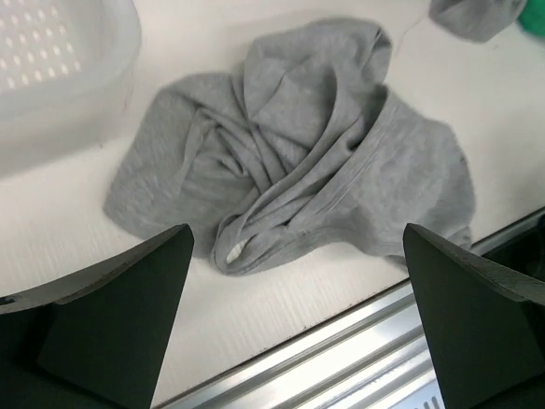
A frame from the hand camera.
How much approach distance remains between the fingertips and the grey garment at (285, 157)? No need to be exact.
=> 115mm
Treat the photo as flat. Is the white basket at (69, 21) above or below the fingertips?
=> above
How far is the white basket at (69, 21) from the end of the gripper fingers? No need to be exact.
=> 274mm
